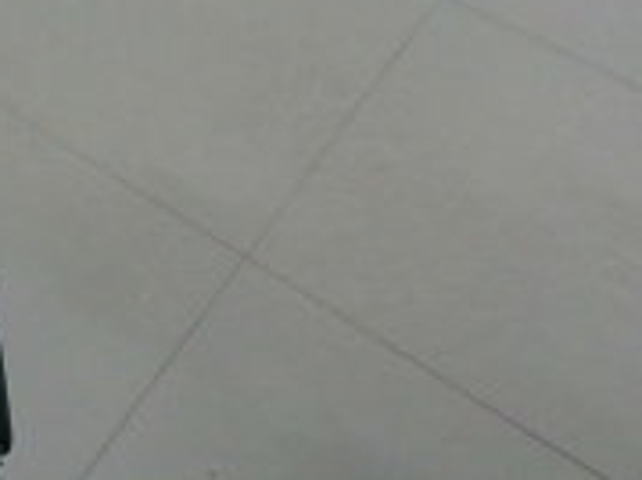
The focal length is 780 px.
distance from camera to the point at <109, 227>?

194 millimeters.

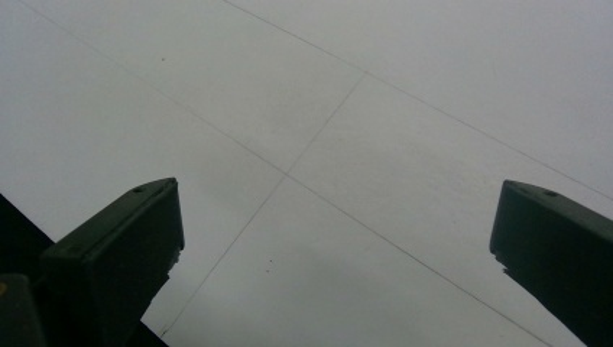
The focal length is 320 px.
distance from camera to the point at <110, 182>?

192 millimeters.

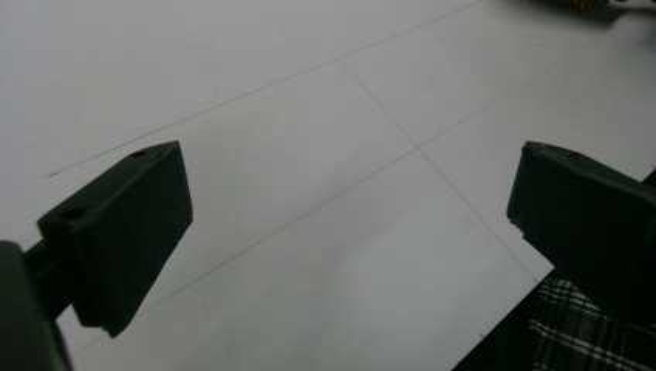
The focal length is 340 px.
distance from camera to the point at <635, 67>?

303 millimeters.

